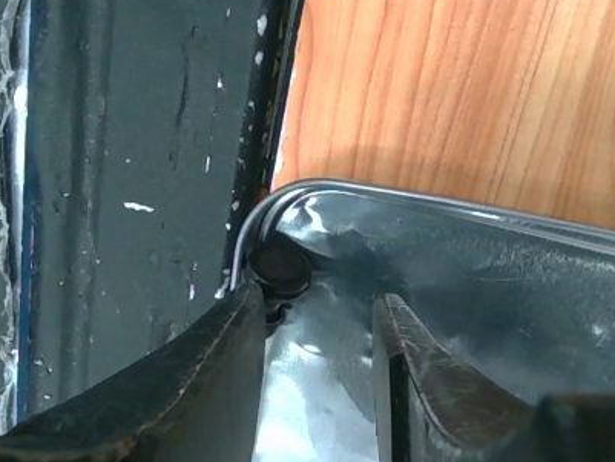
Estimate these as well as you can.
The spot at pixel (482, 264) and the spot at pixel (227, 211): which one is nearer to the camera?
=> the spot at pixel (482, 264)
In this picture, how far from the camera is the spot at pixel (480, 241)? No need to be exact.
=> approximately 0.14 m
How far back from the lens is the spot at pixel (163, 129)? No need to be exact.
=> approximately 0.17 m
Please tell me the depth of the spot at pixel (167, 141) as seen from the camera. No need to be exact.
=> approximately 0.17 m
